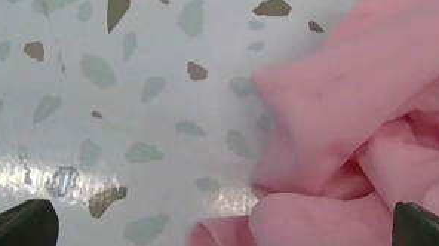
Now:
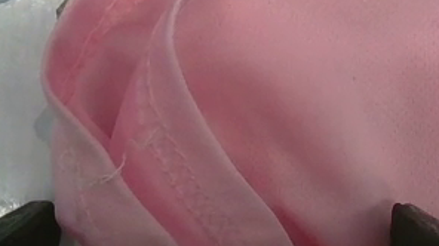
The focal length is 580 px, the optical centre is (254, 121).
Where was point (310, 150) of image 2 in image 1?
out of view
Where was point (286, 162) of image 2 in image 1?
out of view
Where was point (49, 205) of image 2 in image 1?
on the gripper
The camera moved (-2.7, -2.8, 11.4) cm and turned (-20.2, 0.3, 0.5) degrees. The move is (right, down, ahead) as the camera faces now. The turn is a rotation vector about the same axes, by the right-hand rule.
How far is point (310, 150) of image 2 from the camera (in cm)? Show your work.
In image 1: out of view, so can't triangulate
Depth by eye ≈ 14.5 cm
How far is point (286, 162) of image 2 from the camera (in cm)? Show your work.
In image 1: out of view, so can't triangulate
Depth by eye ≈ 14.5 cm
